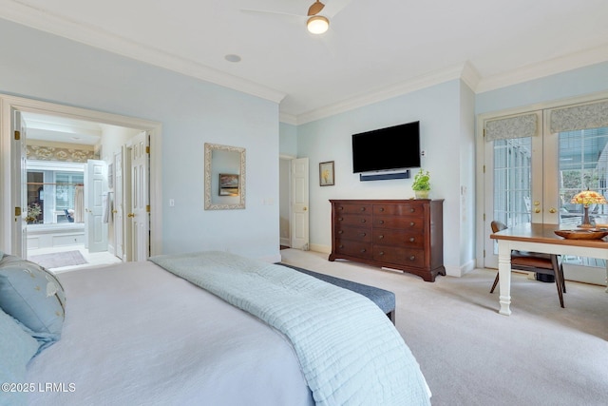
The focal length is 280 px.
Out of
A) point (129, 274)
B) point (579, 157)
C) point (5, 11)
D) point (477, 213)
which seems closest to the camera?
point (129, 274)

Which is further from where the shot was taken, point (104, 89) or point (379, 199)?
point (379, 199)

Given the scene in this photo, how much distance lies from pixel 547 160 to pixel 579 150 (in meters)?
0.32

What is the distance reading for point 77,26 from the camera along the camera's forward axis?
2.87 m

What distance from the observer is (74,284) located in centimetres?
160

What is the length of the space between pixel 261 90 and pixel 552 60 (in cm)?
398

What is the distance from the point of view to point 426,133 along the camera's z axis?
420cm

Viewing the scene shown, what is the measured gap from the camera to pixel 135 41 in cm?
318

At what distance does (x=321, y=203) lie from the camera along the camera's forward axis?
5773 mm

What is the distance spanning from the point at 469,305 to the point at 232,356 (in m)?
2.81

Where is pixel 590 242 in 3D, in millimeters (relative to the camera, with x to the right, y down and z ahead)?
(2176, 303, 2137)

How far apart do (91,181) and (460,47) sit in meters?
7.14

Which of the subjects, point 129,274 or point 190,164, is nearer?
point 129,274

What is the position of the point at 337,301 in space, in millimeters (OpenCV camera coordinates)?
(146, 428, 1219)

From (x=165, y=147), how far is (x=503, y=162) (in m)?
4.78

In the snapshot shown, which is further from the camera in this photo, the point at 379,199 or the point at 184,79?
the point at 379,199

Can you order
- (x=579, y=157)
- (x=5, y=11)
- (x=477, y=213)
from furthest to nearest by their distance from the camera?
1. (x=477, y=213)
2. (x=579, y=157)
3. (x=5, y=11)

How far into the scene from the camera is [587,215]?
2.62 m

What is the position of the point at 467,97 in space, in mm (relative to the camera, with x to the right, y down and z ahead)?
(2401, -1545, 4121)

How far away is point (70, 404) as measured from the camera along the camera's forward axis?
662 millimetres

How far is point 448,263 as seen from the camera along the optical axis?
4.00 metres

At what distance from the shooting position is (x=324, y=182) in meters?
5.66

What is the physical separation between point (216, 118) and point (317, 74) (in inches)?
62.9
